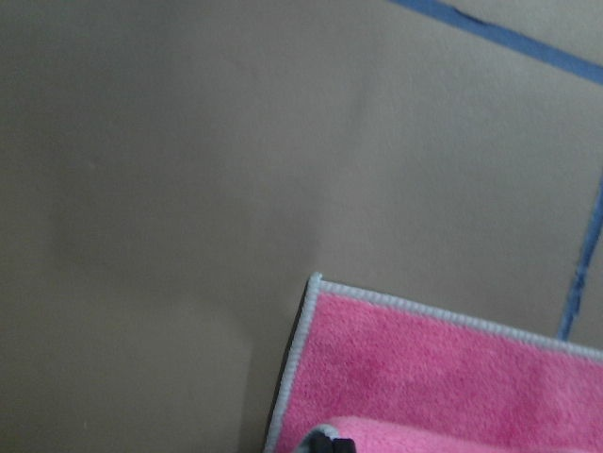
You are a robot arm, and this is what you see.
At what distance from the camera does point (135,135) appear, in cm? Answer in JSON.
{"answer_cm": 22.2}

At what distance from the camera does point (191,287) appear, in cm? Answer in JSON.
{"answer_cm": 22.3}

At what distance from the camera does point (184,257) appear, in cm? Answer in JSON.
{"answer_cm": 22.3}

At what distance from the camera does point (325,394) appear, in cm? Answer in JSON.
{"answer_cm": 22.4}

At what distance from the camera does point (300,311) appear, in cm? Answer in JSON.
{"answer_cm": 22.7}

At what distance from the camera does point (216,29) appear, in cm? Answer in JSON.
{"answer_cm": 22.6}

